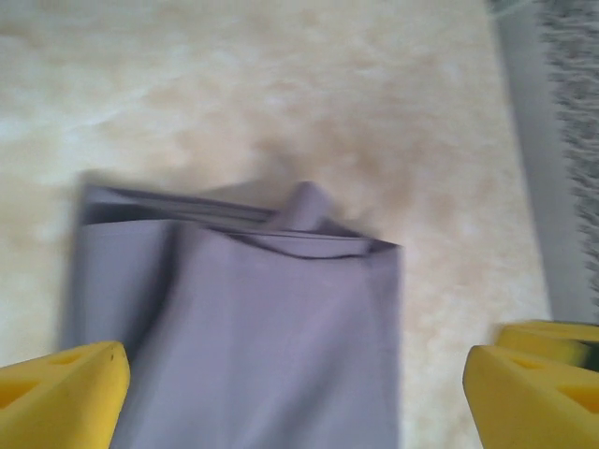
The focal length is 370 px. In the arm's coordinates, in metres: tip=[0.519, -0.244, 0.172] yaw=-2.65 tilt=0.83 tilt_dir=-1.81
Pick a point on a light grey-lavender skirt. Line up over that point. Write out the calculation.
Light grey-lavender skirt: pixel (262, 327)
Spot straight below the gripper: (150, 312)
Error right in the picture ≈ 0.063 m
Error up in the picture ≈ -0.011 m
Picture right, in the arm's axes = (cos(yaw), sin(yaw)) = (cos(-2.65), sin(-2.65)) = (-0.882, -0.472)
Picture up, in the arm's axes = (-sin(yaw), cos(yaw)) = (0.472, -0.882)
Move = error right × picture right + error up × picture up = 0.063 × (-0.882, -0.472) + (-0.011) × (0.472, -0.882) = (-0.061, -0.020) m
Goal = tip + move = (0.519, -0.244) + (-0.061, -0.020) = (0.458, -0.264) m
Length of the move = √((-0.061)² + (-0.020)²) = 0.064 m
Lined up before moving (within 0.02 m)? 0.064 ≥ 0.02, so no
